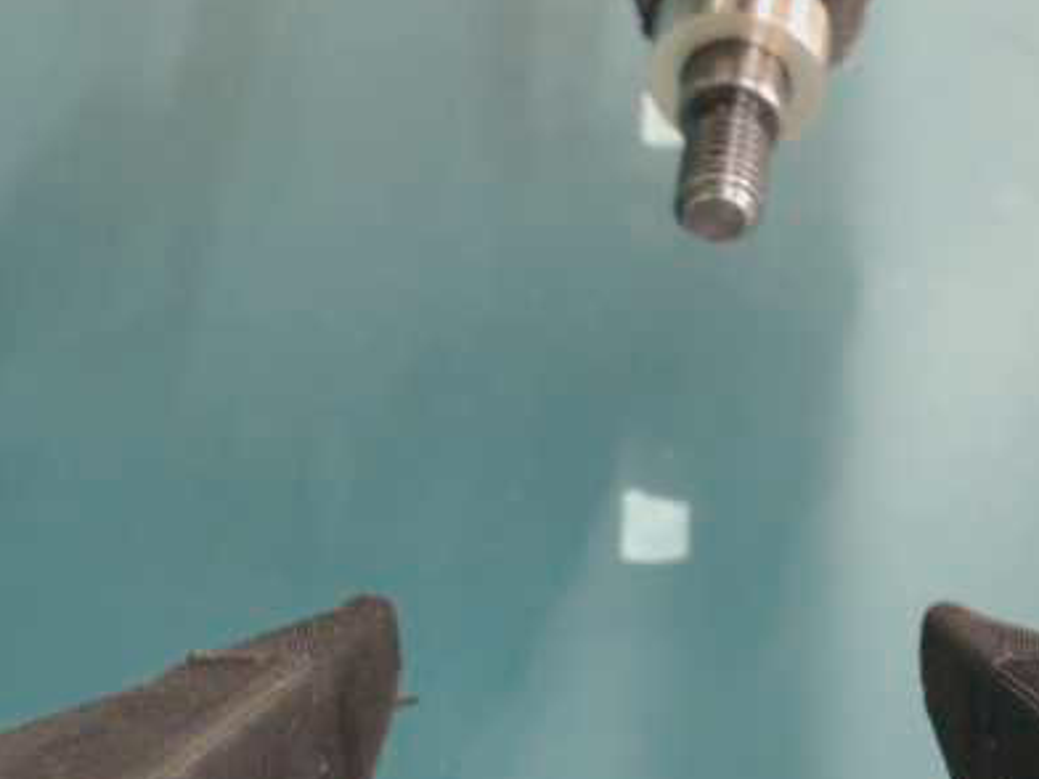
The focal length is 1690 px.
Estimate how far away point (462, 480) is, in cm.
27.6
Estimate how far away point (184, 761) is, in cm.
10.0
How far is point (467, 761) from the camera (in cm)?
25.9
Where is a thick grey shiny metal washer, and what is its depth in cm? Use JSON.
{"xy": [754, 1], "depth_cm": 19.0}
